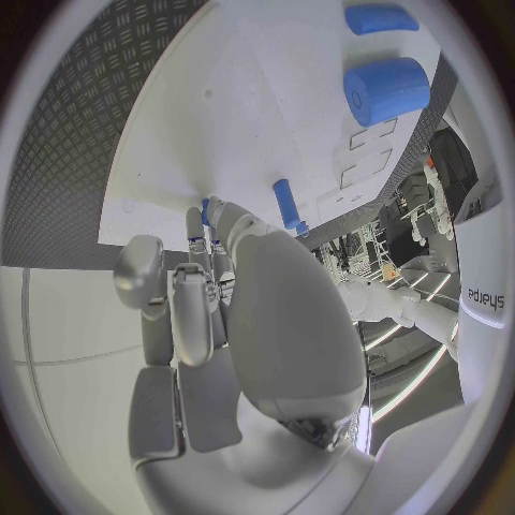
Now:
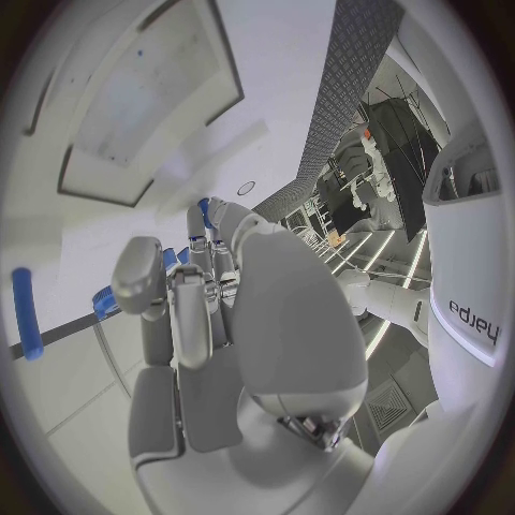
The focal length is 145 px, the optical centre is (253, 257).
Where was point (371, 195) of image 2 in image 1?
[431, 230]
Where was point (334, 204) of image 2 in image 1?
[392, 233]
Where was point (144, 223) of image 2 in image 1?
[318, 194]
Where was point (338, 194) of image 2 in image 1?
[398, 223]
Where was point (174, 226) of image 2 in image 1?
[321, 204]
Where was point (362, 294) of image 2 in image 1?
[413, 307]
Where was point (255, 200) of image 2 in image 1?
[353, 205]
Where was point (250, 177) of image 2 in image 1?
[362, 189]
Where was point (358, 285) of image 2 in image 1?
[411, 299]
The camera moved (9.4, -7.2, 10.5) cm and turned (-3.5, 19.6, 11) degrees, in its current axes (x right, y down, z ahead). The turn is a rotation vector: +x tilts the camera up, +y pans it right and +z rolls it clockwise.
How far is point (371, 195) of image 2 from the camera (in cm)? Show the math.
Same point in image 1: (431, 230)
Lens distortion: too large to triangulate
Depth ~ 167.4 cm
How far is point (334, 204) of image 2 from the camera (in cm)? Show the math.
Same point in image 1: (392, 233)
Lens distortion: too large to triangulate
Depth ~ 234.6 cm
